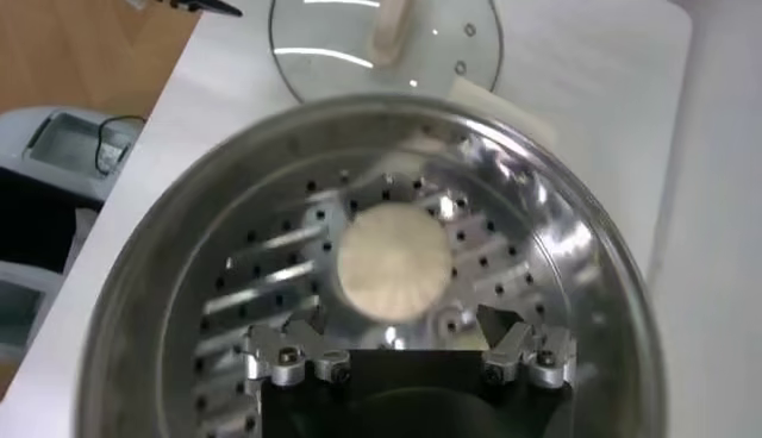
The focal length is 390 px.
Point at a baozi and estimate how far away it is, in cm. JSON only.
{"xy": [393, 263], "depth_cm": 24.4}
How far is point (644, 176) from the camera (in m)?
0.49
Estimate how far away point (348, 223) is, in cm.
27.5
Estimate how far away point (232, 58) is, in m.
0.44
